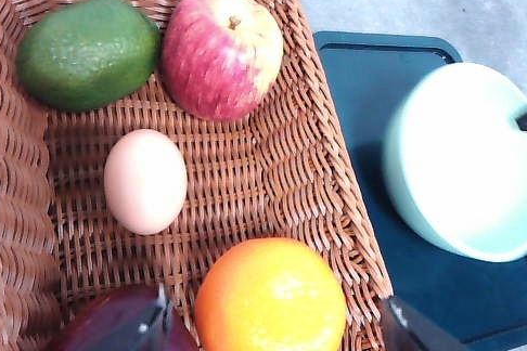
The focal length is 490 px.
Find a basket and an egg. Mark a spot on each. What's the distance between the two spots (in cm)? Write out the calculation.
Basket: at (270, 173), depth ≈ 32.8 cm
Egg: at (144, 178), depth ≈ 25.8 cm
Difference across the image ≈ 6.5 cm
Depth difference = 32.8 − 25.8 = 7.0 cm
Total distance = √(difference across the image² + depth difference²) = √(6.5² + 7.0²) = 9.6 cm
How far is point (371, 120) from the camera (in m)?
0.402
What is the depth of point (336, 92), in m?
0.398
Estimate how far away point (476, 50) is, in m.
0.492
